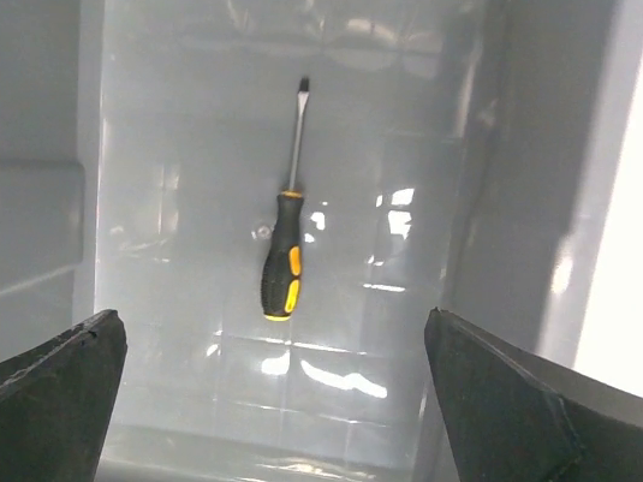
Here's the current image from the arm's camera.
The surface at 463,39 lies at roughly 34 cm from the camera.
The surface at 255,31 lies at a distance from the surface at 42,370 of about 30 cm.
Between the surface at 636,135 and the surface at 16,42, the object deeper in the scene is the surface at 636,135.
